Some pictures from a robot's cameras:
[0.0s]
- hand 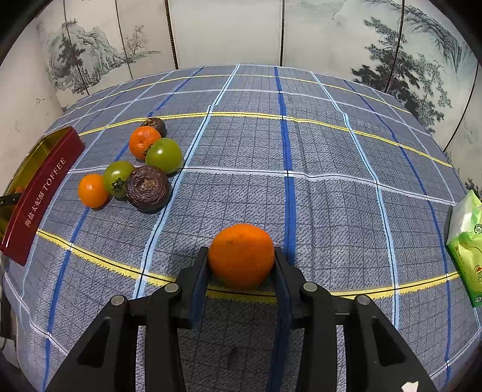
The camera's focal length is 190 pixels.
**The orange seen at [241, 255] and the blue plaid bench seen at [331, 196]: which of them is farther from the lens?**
Out of the orange seen at [241, 255] and the blue plaid bench seen at [331, 196], the one further from the camera is the blue plaid bench.

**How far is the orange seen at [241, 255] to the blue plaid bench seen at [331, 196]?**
The segment joining the orange seen at [241, 255] and the blue plaid bench seen at [331, 196] has a length of 10.4 cm.

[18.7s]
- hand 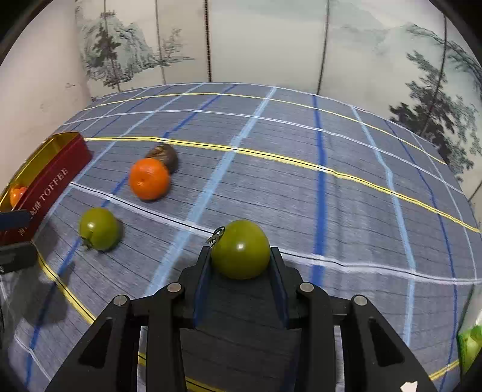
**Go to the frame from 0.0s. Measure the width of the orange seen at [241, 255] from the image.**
The true width of the orange seen at [241, 255] is 3.7 cm.

